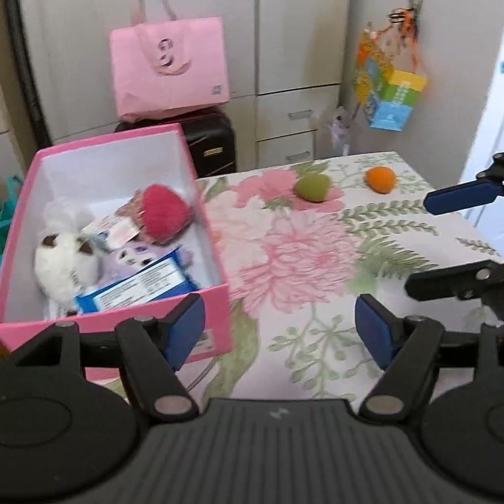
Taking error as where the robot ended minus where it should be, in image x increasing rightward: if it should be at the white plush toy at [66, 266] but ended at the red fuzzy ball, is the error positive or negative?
positive
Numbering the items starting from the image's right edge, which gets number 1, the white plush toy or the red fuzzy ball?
the red fuzzy ball
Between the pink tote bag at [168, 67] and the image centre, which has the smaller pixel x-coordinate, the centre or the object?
the object
